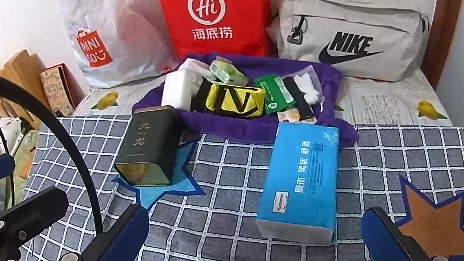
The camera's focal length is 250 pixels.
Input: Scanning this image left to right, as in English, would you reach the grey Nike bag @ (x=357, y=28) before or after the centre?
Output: After.
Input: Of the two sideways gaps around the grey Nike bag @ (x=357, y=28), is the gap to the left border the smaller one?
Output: No.
